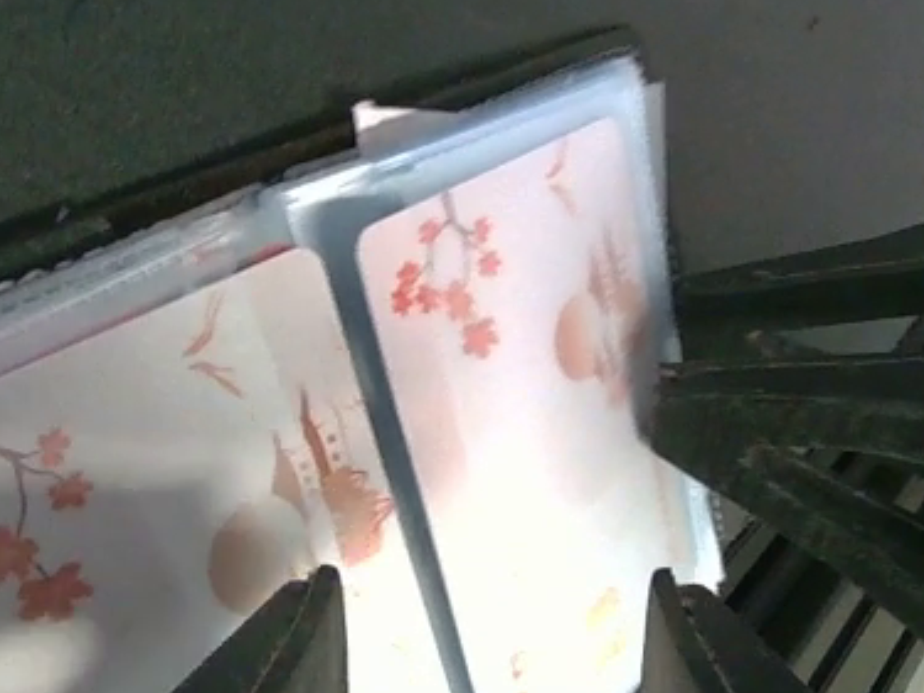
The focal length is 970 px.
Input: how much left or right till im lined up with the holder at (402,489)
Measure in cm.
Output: 1.2 centimeters to the left
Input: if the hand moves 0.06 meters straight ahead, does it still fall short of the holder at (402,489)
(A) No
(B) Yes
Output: (A) No
